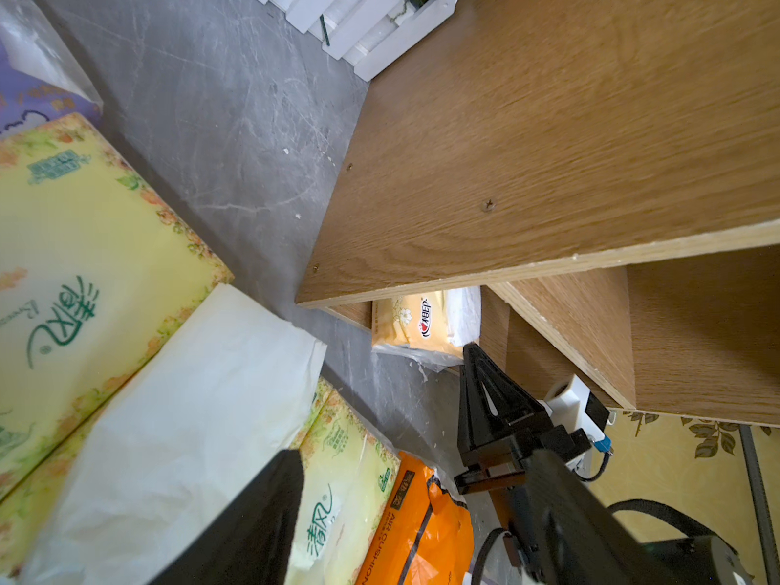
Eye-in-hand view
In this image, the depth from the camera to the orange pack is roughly 9.0 inches.
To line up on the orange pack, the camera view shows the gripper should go down.
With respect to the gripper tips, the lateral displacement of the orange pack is 0.3 inches right.
